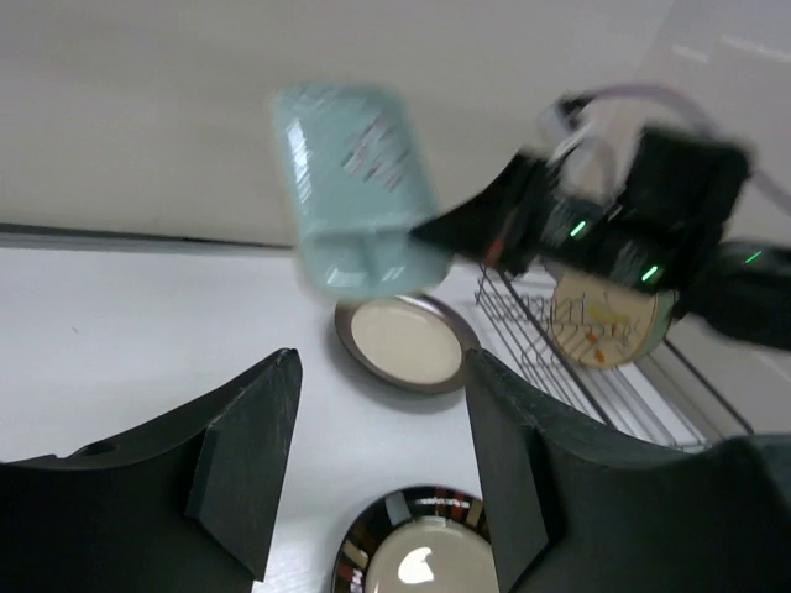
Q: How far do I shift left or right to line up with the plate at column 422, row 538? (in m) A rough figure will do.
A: right 0.03 meters
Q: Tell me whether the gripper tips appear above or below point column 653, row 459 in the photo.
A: above
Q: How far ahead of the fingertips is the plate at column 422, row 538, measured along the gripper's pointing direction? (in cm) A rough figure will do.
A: 4 centimeters
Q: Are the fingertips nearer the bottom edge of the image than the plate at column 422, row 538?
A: no
